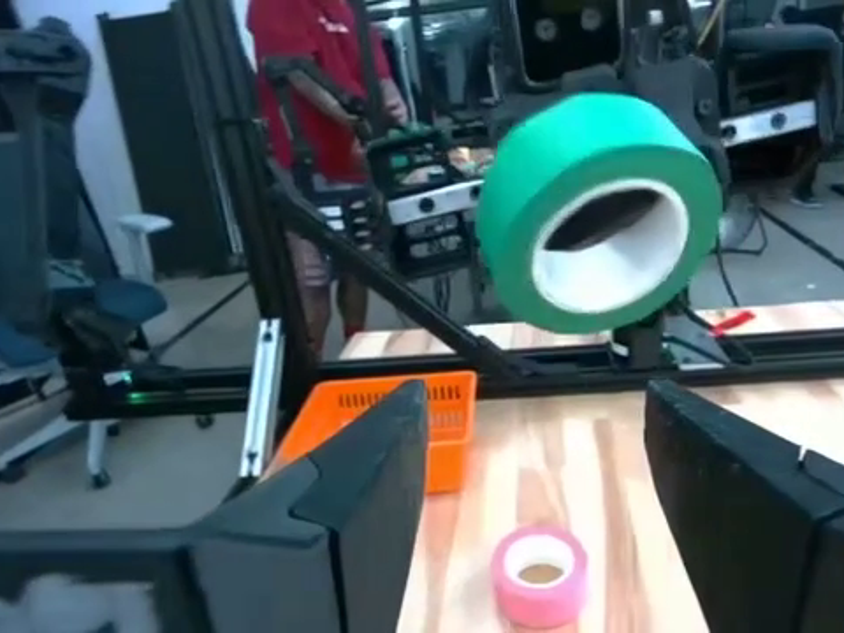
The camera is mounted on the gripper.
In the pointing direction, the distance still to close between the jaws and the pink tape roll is 8 inches.
